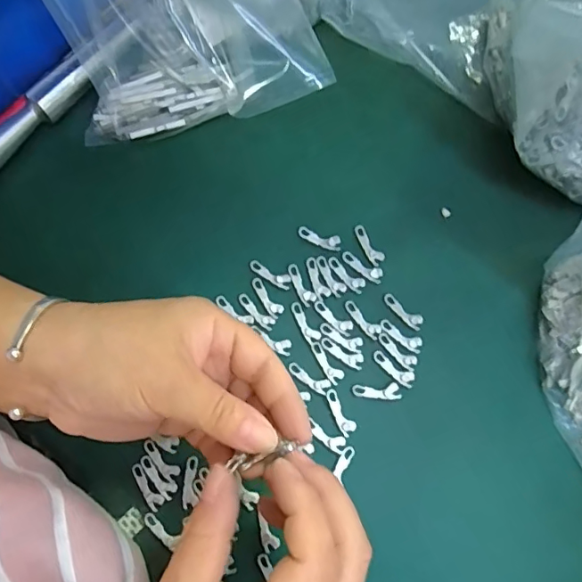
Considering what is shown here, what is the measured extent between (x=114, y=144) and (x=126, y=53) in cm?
6.3

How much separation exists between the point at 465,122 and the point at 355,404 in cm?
20.8

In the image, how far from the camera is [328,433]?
0.971 ft

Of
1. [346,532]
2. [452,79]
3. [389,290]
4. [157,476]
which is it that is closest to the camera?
[346,532]

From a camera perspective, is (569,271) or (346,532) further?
(569,271)

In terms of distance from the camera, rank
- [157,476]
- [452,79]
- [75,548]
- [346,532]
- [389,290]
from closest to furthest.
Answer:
[346,532] → [75,548] → [157,476] → [389,290] → [452,79]

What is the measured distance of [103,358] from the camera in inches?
7.71

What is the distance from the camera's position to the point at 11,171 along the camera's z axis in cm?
33.6

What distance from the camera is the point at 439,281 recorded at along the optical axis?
1.070 ft

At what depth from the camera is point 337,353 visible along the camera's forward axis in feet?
1.02

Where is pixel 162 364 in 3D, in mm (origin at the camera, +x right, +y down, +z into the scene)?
(-52, 30, 200)

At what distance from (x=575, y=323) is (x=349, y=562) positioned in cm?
20.5

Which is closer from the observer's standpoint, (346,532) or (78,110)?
(346,532)

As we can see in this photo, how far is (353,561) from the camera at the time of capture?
188mm

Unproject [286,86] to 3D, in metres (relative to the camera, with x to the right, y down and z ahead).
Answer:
(-0.003, -0.118, 0.302)

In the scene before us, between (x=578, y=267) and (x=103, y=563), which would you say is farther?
(x=578, y=267)

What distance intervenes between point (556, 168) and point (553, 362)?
0.371 ft

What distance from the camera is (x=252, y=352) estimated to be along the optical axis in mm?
230

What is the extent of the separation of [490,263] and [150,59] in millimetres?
267

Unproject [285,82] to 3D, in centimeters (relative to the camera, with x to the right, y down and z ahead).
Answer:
(-0.4, -12.0, 30.1)

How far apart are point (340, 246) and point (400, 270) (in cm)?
4.1

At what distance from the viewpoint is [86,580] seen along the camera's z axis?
0.713 ft

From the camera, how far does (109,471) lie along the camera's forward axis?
11.35 inches
